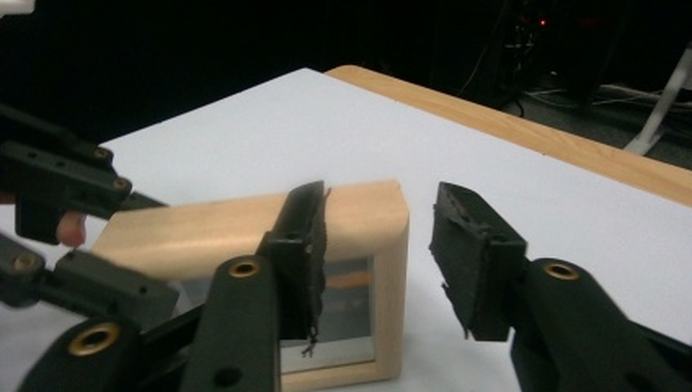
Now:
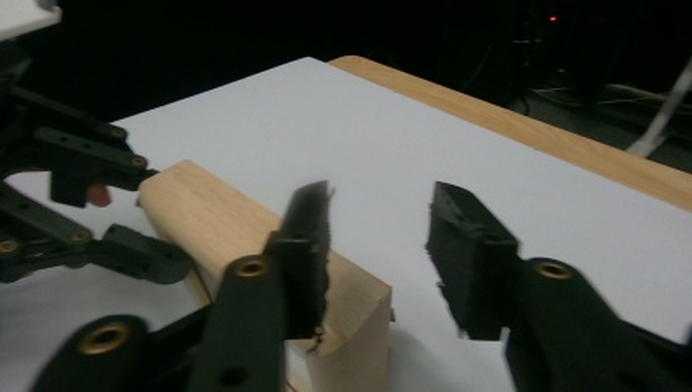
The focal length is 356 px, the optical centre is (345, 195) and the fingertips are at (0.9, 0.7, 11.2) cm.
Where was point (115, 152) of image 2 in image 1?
[93, 172]
